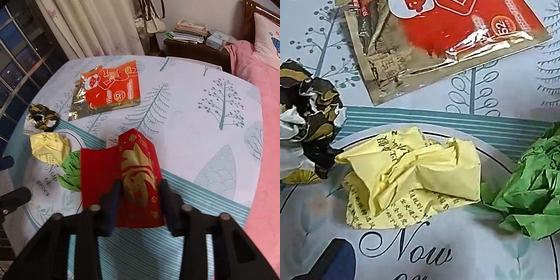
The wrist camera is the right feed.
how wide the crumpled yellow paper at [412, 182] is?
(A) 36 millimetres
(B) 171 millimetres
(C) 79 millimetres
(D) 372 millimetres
C
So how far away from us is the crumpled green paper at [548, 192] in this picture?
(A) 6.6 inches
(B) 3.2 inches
A
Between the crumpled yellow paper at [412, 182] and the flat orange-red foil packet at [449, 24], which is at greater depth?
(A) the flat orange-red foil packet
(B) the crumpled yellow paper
A
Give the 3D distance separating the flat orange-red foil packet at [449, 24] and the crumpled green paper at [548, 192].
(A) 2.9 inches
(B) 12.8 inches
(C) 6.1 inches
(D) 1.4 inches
C
